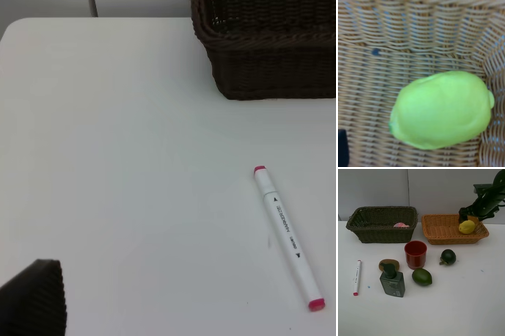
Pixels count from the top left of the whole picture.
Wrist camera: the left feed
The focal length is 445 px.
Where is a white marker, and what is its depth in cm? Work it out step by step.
Position in the image: (287, 237)
Edge pixels: (256, 168), (318, 310)
Size in pixels = √((318 - 256)² + (310 - 168)²) = 155 px
True size ≈ 15.3 cm
Distance = focal length × true size / size in pixels = 445 × 15.3 / 155 = 43.9 cm
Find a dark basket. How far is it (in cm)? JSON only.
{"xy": [309, 72], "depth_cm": 51.5}
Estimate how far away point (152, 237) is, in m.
0.421
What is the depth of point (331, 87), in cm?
53.8
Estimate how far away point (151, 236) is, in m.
0.422
